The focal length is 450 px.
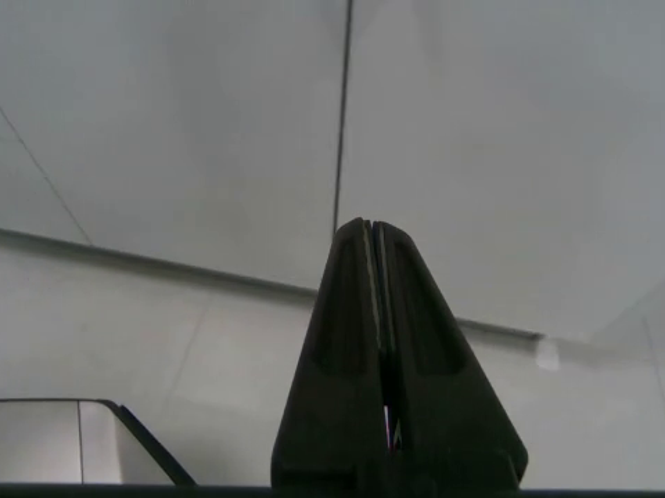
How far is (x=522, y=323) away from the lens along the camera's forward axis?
0.73m

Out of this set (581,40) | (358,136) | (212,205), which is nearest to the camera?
(581,40)

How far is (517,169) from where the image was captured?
473 millimetres

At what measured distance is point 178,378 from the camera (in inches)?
28.54

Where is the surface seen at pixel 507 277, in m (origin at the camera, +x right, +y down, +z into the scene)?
(0.253, 0.042, 0.653)

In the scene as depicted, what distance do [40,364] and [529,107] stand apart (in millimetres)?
792

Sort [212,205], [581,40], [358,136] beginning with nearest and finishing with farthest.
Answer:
[581,40] < [358,136] < [212,205]

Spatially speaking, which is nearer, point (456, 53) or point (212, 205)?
point (456, 53)

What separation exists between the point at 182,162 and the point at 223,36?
0.20 meters

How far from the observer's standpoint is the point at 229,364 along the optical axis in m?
0.74

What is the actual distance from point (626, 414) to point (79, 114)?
0.91 meters

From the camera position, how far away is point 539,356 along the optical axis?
784 mm

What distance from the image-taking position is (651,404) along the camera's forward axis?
0.75m

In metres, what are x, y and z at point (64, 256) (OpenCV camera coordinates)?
(-0.500, 0.014, 0.836)

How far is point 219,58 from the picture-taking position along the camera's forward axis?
42.1 centimetres

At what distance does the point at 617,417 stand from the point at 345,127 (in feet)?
2.18

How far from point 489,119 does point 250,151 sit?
0.27 metres

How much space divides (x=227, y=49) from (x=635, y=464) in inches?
32.37

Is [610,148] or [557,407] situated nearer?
[610,148]

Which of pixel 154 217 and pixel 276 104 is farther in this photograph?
pixel 154 217

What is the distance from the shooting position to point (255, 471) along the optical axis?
2.150 ft

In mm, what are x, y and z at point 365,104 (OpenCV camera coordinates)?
(31, -141, 437)

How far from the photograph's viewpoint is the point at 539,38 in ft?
1.15
